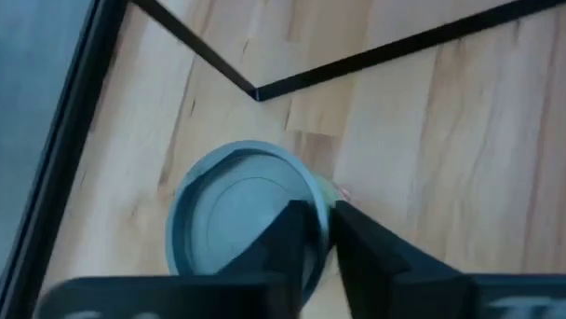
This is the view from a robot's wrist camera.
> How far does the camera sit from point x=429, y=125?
Approximately 16.4 cm
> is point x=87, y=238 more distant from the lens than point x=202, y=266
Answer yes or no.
Yes
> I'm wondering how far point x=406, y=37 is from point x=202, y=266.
Approximately 16.5 cm
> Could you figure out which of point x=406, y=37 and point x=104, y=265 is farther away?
Point x=104, y=265
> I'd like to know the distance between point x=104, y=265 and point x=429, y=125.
Approximately 25.2 cm
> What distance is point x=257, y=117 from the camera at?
Approximately 20.7 cm
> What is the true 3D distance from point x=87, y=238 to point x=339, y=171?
Approximately 21.3 cm
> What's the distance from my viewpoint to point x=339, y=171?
Approximately 17.9 cm
